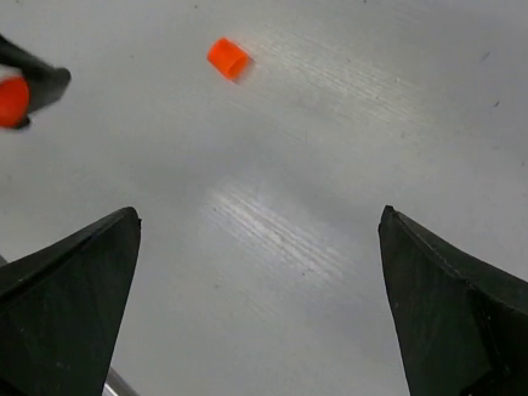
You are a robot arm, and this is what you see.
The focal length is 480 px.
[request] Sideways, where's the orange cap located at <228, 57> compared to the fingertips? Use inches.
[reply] 1.4 left
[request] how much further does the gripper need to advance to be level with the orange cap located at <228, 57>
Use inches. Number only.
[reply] 10.1
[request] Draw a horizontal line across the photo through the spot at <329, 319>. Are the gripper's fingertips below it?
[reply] no
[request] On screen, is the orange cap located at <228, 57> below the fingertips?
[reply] no
